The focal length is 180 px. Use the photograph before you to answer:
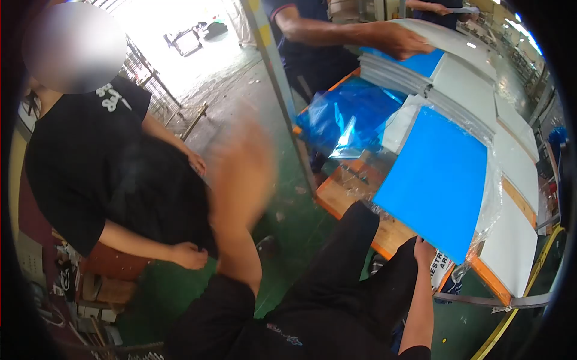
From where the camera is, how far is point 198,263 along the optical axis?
45.0 centimetres

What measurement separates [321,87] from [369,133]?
1.533ft

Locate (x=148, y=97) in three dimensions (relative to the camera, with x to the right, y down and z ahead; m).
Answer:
(-0.494, -0.304, 0.439)

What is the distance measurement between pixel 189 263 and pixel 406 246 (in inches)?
28.48

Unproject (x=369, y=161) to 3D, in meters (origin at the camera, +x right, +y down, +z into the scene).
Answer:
(0.199, -0.060, 0.434)

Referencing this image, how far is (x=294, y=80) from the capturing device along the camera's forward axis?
71.9 cm

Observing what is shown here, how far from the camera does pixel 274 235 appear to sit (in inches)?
44.11

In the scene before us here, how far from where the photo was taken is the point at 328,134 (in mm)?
505

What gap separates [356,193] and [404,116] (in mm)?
251

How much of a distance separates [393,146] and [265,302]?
3.599ft

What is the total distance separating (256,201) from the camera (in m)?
0.21

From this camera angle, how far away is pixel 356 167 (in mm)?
439

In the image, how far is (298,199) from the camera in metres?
1.25

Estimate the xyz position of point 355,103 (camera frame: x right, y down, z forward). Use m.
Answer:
(0.199, -0.254, 0.508)

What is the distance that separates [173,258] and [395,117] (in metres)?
0.72

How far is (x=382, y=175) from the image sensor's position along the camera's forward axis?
399mm

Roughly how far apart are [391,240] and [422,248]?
41.6 centimetres

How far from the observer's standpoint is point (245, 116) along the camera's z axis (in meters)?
1.80
